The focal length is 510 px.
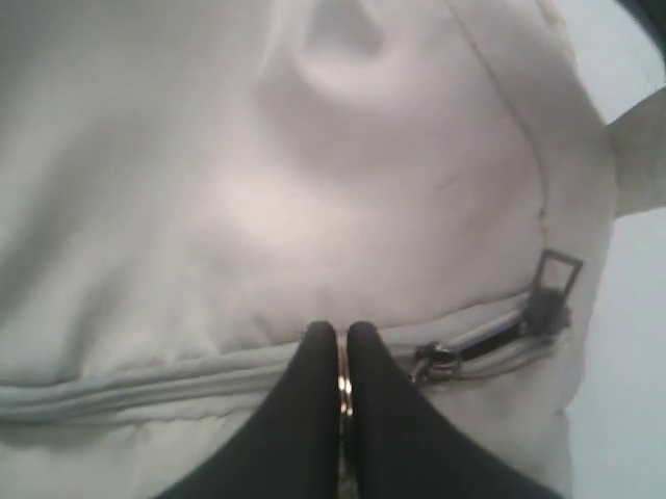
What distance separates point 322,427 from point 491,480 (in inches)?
1.03

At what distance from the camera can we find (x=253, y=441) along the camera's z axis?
0.239ft

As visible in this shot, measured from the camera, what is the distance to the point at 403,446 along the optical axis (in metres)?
0.070

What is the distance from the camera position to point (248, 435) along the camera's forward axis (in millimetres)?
75

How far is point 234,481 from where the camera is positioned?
62mm

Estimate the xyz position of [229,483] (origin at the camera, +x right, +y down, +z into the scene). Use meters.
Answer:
(-0.012, 0.031, 0.062)

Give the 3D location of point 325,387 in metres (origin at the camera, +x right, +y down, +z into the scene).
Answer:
(-0.001, 0.028, 0.088)

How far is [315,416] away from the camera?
0.262ft

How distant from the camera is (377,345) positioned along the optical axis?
10.2 centimetres

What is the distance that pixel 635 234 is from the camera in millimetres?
437

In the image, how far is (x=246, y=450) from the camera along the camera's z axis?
0.070 metres

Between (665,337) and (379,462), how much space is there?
1.501 ft

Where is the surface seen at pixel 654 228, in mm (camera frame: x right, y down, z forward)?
(279, 1, 448)

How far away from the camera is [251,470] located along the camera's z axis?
0.214ft
